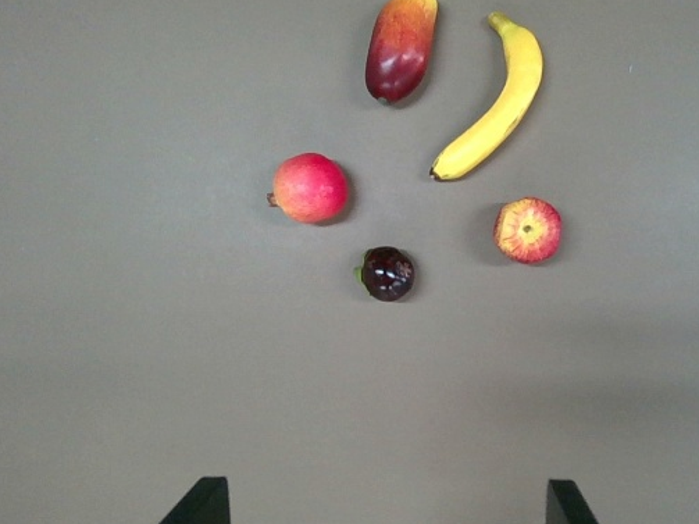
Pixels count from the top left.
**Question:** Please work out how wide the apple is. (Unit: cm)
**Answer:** 7.0 centimetres.

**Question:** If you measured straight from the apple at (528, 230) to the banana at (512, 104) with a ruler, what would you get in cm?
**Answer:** 13.6 centimetres.

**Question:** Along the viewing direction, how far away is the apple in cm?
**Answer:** 55.6 centimetres.

